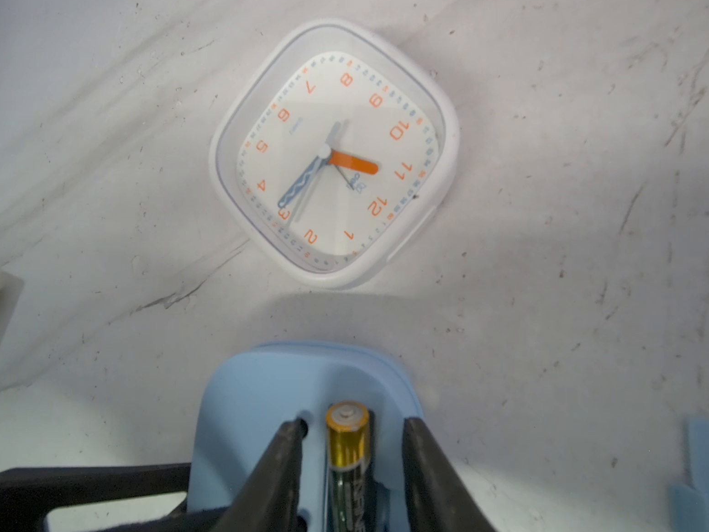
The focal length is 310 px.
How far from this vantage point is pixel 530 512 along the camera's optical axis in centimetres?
12.1

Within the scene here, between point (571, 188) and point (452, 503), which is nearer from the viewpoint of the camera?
point (452, 503)

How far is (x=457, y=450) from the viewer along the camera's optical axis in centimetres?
13.1

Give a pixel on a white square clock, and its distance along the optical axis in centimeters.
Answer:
(333, 155), 12.8 centimeters

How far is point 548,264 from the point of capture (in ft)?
0.428

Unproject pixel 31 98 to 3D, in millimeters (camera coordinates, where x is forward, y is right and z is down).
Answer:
(268, -292, -141)

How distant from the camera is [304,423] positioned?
0.111m

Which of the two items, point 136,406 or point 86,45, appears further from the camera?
point 86,45

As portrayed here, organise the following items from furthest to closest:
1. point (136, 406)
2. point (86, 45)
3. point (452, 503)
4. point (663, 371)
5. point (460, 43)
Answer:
1. point (86, 45)
2. point (136, 406)
3. point (460, 43)
4. point (663, 371)
5. point (452, 503)

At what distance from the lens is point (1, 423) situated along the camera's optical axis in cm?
21.8

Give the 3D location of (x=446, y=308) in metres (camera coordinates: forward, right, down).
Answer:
(0.140, 0.041, 0.018)

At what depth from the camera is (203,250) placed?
0.605ft

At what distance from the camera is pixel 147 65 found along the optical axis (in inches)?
8.88

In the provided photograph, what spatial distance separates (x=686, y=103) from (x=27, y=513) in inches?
11.22

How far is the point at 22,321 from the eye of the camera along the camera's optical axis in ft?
0.744

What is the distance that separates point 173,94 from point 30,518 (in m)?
0.223

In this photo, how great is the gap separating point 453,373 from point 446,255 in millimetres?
49

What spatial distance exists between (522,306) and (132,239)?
23.5 centimetres
